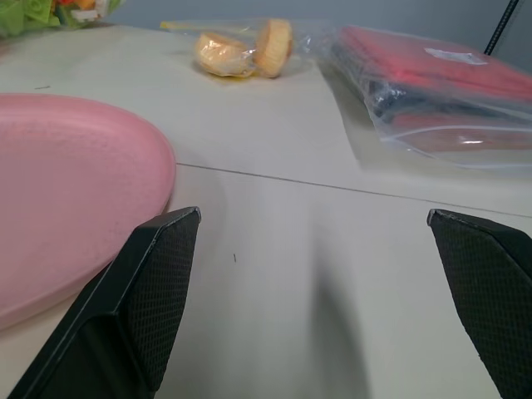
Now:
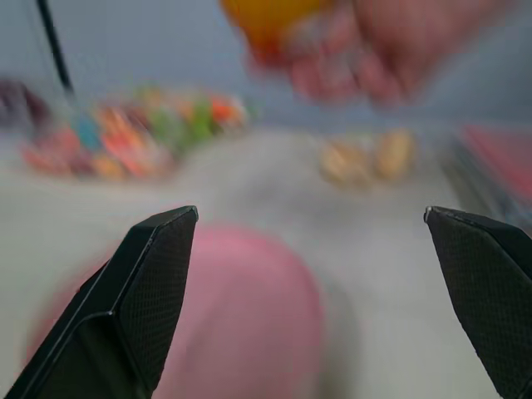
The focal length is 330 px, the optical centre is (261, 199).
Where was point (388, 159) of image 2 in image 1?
[268, 53]
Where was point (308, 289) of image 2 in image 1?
[170, 164]
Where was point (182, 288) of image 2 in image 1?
on the gripper
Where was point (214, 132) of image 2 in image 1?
[58, 20]
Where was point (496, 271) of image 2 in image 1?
on the gripper
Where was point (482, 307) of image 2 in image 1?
on the gripper
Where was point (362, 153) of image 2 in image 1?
[240, 46]
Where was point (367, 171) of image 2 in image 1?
[247, 68]
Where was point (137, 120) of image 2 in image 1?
out of view
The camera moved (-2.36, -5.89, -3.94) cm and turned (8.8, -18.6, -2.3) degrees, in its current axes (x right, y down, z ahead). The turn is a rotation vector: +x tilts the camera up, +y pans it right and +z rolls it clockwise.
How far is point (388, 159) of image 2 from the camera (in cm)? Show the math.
Match in image 1: (268, 53)
Lens distortion: small
With the camera's turn undone = (268, 53) rotated by (-8.8, 18.6, 2.3) degrees = (382, 106)
Shift in y = 106 - 159 = -53 px
Pixels from centre = 106 - 199 = -93 px
Depth = (focal length * move down - pixels from centre * move ahead) / shift = (330 * (-5.89) - (-93) * (-3.94)) / (-53) = (-1943.7 - 366.42) / (-53) = -2310.12 / (-53) = 43.6 cm
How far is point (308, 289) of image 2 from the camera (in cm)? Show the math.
Match in image 1: (170, 164)
Lens distortion: small
With the camera's turn undone = (170, 164) rotated by (-8.8, 18.6, 2.3) degrees = (280, 214)
Shift in y = 214 - 289 = -75 px
Pixels from centre = 214 - 199 = 15 px
Depth = (focal length * move down - pixels from centre * move ahead) / shift = (330 * (-5.89) - 15 * (-3.94)) / (-75) = (-1943.7 - (-59.1)) / (-75) = -1884.6 / (-75) = 25.1 cm
